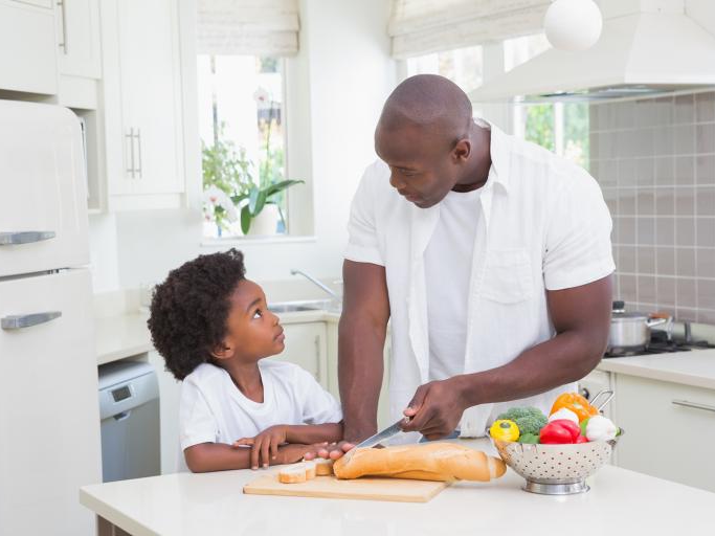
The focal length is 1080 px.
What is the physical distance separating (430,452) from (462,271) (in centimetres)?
45

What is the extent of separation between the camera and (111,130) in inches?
155

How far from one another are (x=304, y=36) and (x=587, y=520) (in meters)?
3.69

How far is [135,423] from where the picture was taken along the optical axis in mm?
3432

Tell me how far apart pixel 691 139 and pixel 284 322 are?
5.42 ft

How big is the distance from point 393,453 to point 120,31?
2.75 meters

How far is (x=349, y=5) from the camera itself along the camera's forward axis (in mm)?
4849

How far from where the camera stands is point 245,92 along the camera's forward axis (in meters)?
4.90

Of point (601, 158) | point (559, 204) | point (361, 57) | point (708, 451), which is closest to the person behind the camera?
point (559, 204)

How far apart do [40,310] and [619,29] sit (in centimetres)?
184

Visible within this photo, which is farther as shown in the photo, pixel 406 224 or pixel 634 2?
pixel 634 2

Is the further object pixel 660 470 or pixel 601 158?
pixel 601 158

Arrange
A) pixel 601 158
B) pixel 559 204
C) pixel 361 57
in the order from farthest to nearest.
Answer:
pixel 361 57
pixel 601 158
pixel 559 204

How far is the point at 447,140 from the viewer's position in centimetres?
172

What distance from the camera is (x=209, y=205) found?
4591 millimetres

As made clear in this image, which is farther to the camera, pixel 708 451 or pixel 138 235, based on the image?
pixel 138 235

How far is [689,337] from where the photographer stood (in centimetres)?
346

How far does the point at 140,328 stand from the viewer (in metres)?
3.88

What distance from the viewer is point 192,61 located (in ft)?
14.0

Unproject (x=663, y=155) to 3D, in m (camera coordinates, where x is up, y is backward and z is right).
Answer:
(0.38, -3.62, 1.03)

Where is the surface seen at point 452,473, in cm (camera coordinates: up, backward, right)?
(-31, -161, 14)

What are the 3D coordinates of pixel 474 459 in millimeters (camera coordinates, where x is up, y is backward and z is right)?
(-286, -1614, 175)

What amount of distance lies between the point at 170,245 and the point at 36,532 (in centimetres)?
188
